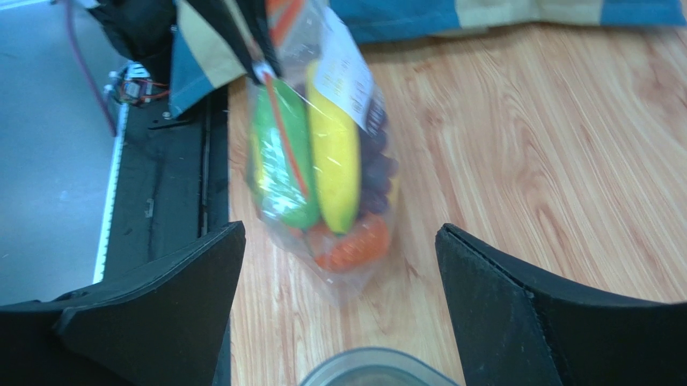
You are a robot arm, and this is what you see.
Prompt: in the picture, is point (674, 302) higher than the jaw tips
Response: no

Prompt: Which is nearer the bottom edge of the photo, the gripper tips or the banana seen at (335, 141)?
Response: the gripper tips

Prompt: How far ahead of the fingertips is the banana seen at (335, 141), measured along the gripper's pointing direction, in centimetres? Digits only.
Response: 10.4

